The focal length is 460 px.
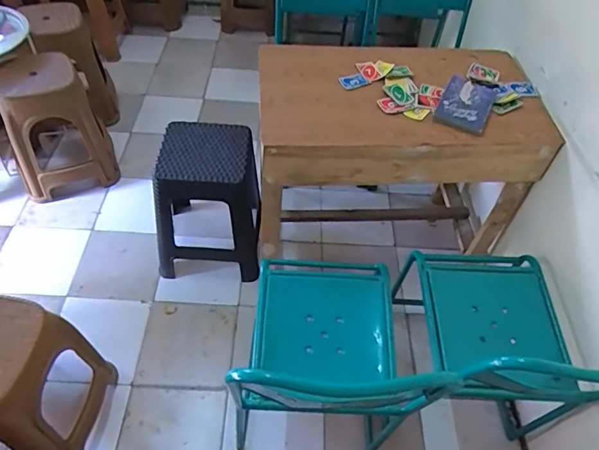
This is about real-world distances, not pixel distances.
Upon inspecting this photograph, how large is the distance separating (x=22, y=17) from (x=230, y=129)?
41.36 inches

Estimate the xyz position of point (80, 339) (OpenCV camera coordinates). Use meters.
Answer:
(-0.574, 0.298, 1.215)

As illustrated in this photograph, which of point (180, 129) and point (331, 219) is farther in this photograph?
point (331, 219)

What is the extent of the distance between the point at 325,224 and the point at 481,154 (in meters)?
0.694

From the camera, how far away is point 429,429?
136.6 centimetres

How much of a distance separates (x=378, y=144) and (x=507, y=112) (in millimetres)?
395

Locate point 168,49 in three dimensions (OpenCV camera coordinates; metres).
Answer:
(-0.746, -0.997, 2.637)

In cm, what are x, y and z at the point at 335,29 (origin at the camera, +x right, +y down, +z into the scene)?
(19.2, -104.8, 249.6)

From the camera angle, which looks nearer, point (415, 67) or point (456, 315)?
point (456, 315)

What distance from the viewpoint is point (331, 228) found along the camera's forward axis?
69.55 inches

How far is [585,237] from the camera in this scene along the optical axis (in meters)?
1.117

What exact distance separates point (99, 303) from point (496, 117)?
1358 mm

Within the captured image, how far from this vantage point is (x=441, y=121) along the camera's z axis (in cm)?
123.3

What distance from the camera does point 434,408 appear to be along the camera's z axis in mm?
1389

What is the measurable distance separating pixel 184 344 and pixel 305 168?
70.6cm

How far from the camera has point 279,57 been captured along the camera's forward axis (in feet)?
4.643

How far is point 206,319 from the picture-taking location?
154.1cm

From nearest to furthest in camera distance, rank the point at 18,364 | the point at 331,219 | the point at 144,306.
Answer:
the point at 18,364
the point at 144,306
the point at 331,219

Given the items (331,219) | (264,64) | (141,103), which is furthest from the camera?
(141,103)

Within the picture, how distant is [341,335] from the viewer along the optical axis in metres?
1.102

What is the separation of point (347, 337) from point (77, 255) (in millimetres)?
1085

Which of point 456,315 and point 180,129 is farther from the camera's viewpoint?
point 180,129

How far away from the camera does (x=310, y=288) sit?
116.8cm
